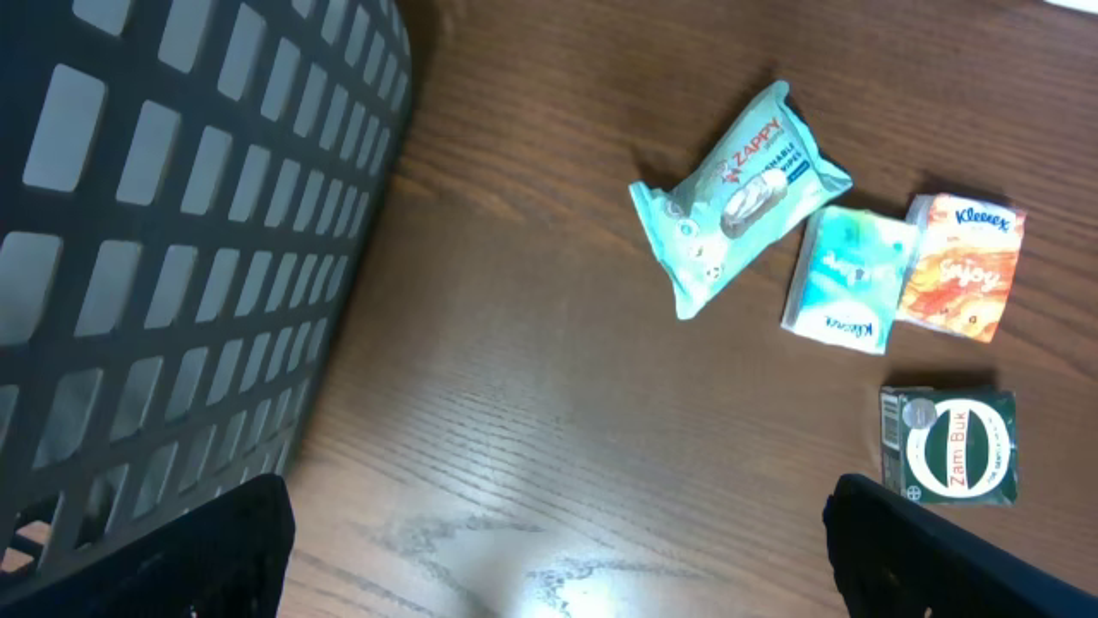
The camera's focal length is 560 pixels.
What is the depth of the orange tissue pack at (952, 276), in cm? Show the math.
Actual span ≈ 7.2 cm
Endpoints: (939, 331), (972, 199)
Span in pixels = √((972 − 939)² + (331 − 199)²) = 136 px
Distance = focal length × actual span / span in pixels = 560 × 7.2 / 136 = 29.6 cm
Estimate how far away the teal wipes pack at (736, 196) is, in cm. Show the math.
Actual span ≈ 10.4 cm
Endpoints: (655, 255), (815, 141)
Span in pixels = √((815 − 655)² + (255 − 141)²) = 196 px
Distance = focal length × actual span / span in pixels = 560 × 10.4 / 196 = 29.7 cm
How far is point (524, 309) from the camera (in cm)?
34.6
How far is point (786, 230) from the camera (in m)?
0.31
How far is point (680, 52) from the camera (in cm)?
33.3
